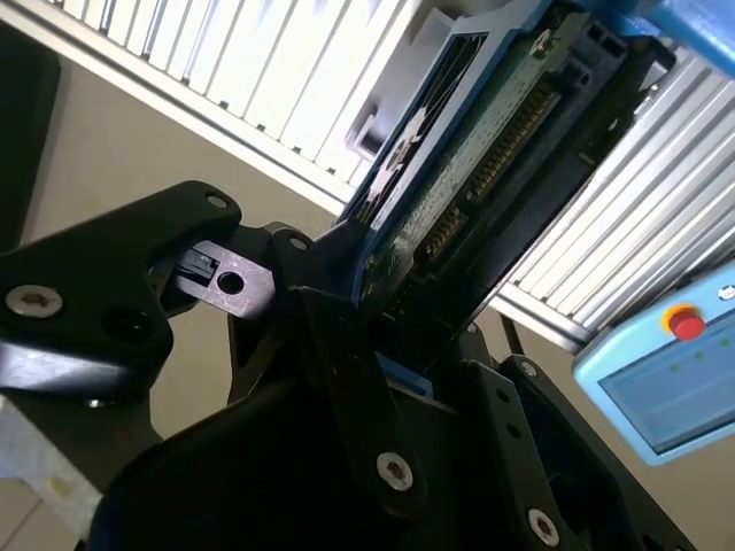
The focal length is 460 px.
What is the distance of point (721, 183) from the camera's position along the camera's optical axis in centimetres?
43.1

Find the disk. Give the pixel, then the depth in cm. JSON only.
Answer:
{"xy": [482, 149], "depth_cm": 10.2}

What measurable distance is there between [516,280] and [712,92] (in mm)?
242

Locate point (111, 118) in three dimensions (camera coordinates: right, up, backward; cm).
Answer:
(-72.3, 44.1, -128.6)

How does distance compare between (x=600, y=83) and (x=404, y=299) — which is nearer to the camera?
(x=600, y=83)

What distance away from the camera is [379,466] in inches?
2.61

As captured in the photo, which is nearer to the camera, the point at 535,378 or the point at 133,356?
the point at 133,356

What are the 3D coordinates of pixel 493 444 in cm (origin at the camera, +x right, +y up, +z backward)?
(2.3, -3.1, -8.3)

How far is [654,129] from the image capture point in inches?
16.24

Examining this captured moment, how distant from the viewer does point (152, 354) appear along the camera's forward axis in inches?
2.69

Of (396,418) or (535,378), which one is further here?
(535,378)

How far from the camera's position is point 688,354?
489mm

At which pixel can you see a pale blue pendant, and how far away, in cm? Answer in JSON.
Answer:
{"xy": [667, 379], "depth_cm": 50.5}

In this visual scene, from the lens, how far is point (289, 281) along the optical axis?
0.332 feet

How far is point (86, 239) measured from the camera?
8.0cm

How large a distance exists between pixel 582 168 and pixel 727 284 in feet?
1.548

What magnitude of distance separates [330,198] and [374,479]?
0.429m

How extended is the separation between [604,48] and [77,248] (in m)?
0.106

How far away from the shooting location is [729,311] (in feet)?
1.530
